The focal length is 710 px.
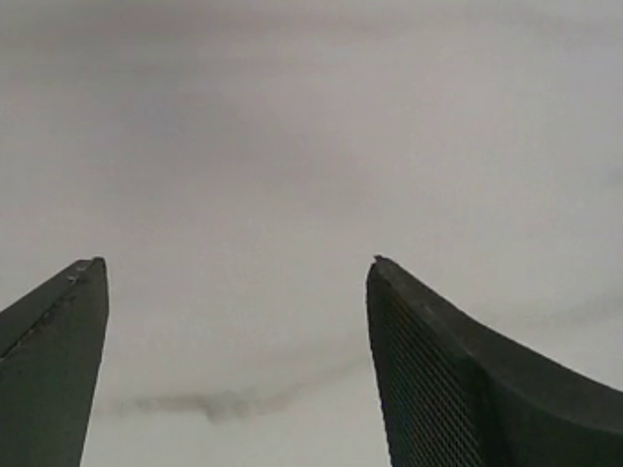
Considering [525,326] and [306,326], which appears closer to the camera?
[306,326]

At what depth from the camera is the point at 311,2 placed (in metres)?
0.255

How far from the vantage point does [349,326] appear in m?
0.254

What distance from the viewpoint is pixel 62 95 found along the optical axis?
8.59 inches

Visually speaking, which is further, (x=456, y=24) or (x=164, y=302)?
(x=456, y=24)

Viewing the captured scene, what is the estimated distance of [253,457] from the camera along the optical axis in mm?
237

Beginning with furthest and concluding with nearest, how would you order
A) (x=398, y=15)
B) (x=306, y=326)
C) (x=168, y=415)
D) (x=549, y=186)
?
1. (x=549, y=186)
2. (x=398, y=15)
3. (x=306, y=326)
4. (x=168, y=415)

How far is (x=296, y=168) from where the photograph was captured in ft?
0.818

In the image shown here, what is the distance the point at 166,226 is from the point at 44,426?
0.434 ft

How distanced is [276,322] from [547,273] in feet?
0.375

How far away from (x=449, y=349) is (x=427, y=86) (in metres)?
0.193

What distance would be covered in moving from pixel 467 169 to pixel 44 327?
0.206 meters

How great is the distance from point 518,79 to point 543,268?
75mm

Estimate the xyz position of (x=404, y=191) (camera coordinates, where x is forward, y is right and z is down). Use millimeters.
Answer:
(266, 33, -16)

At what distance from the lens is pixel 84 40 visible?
0.727ft

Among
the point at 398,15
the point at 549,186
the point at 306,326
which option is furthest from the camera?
the point at 549,186

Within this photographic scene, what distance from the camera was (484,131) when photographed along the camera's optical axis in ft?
0.924

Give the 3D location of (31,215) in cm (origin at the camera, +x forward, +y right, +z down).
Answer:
(21.3, -8.7, -0.5)

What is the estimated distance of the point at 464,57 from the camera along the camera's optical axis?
28.0 centimetres

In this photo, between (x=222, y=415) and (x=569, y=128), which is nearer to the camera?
(x=222, y=415)

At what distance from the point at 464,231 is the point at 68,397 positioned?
190 millimetres

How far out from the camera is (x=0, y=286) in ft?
0.683

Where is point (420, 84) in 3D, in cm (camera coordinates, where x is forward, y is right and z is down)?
(27.1, 4.1, -5.6)
